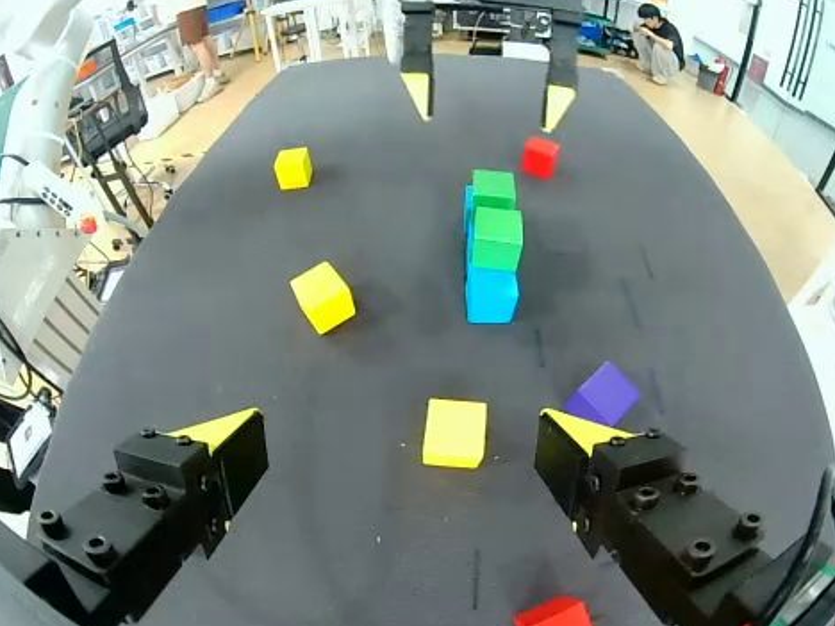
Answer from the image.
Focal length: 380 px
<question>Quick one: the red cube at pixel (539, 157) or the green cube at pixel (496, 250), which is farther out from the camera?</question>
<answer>red cube</answer>
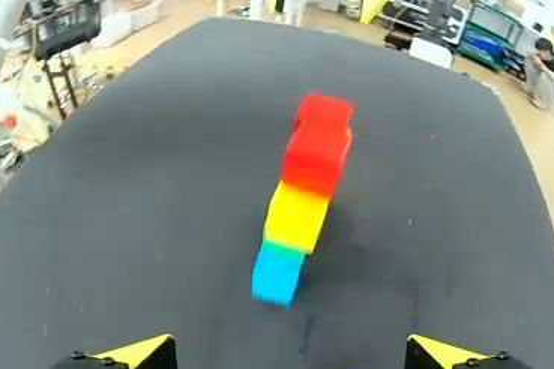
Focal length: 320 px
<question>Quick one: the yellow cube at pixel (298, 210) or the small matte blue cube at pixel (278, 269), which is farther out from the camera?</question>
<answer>small matte blue cube</answer>
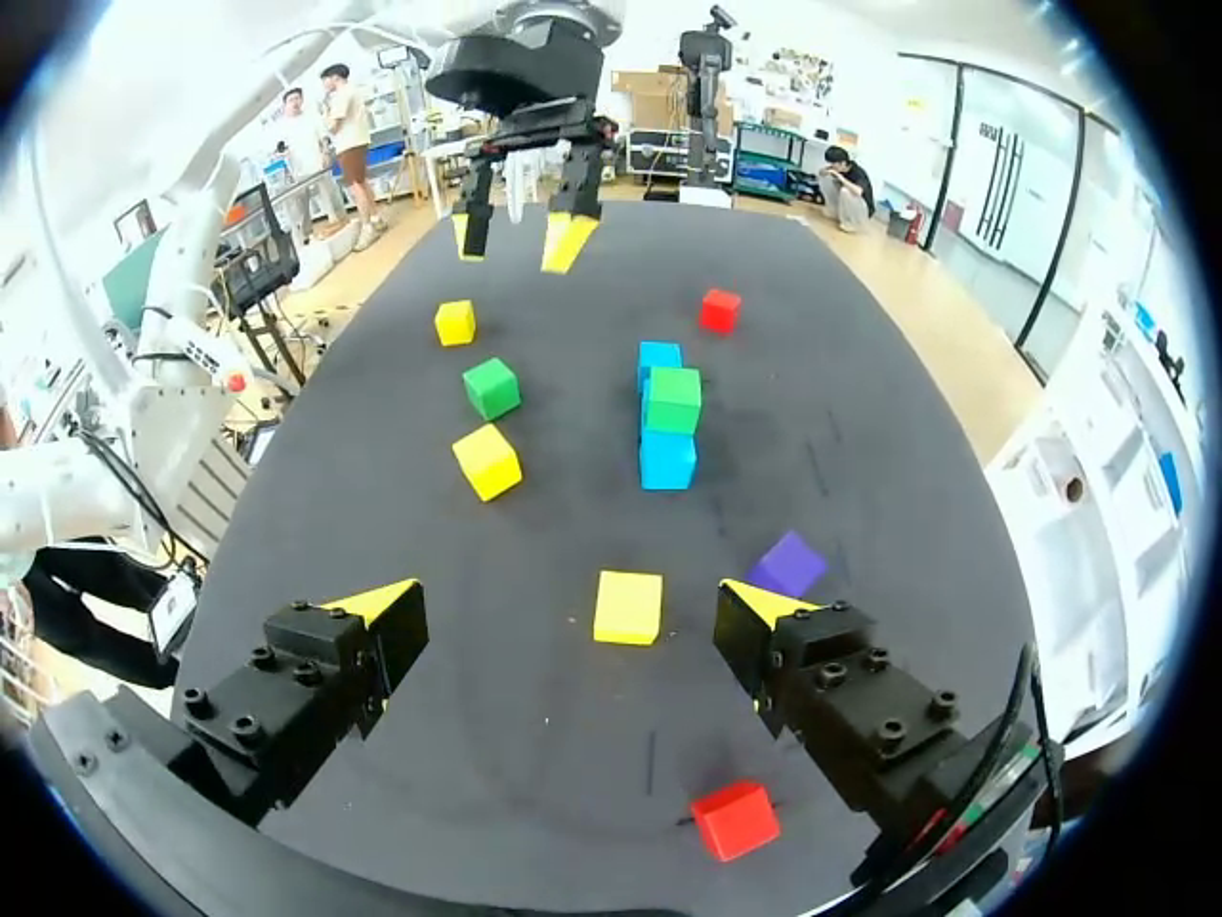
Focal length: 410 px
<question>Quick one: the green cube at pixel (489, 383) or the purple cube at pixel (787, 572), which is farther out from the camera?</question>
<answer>green cube</answer>
